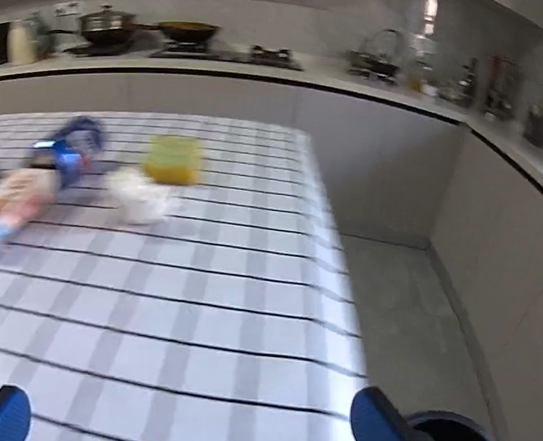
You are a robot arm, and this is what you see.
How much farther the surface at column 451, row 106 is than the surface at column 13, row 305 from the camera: 1.6 m.
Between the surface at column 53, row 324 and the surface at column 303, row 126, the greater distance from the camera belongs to the surface at column 303, row 126.
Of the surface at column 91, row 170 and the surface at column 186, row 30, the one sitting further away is the surface at column 186, row 30.
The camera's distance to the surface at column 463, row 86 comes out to 1.9 m.
